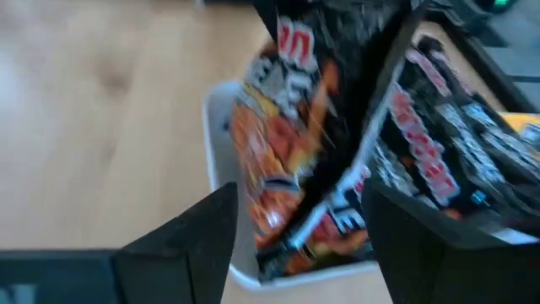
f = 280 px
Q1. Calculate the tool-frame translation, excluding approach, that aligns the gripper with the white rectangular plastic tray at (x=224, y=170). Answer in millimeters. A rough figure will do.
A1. It's 50 mm to the left and 46 mm down in the gripper's frame.

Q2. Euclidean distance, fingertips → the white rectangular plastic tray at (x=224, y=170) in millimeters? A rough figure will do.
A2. Around 143 mm, I'd say.

